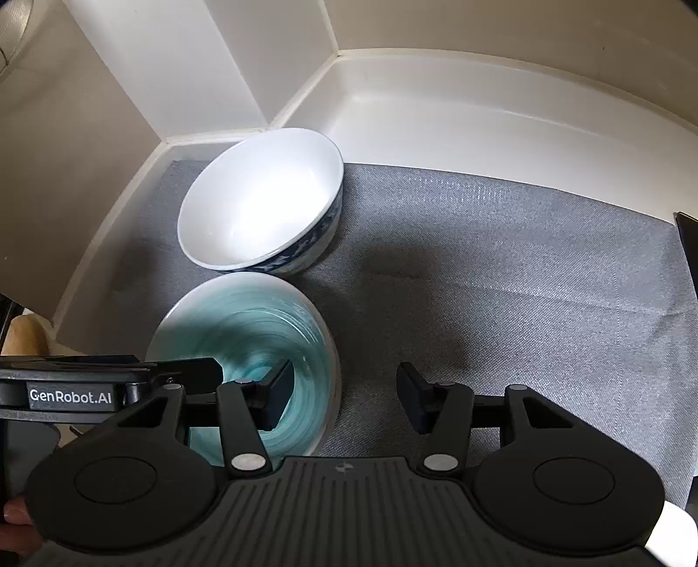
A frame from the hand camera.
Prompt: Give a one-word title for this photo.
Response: Bowls

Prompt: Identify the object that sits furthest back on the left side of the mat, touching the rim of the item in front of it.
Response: It is a white bowl with a dark blue pattern on its outside.

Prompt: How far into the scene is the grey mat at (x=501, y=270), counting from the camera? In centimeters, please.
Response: 19 cm

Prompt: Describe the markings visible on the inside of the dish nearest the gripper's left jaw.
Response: It has swirling, streaky lines in lighter and darker shades of teal.

